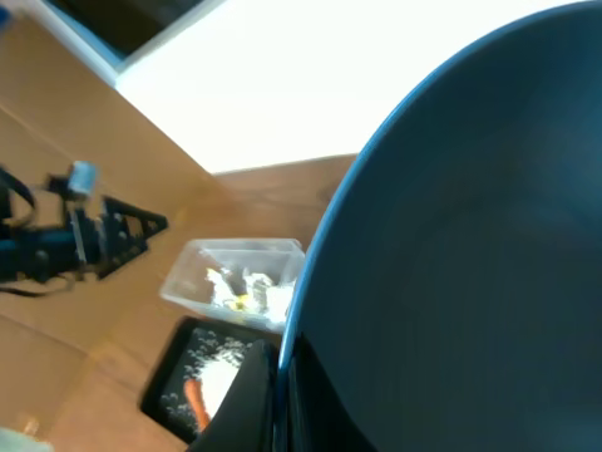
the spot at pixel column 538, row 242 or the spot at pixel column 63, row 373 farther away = the spot at pixel column 63, row 373
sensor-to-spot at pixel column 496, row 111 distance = 0.13 m
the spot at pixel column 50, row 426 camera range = 0.93 m
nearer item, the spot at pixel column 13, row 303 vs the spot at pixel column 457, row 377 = the spot at pixel column 457, row 377
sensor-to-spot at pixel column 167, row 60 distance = 0.84 m
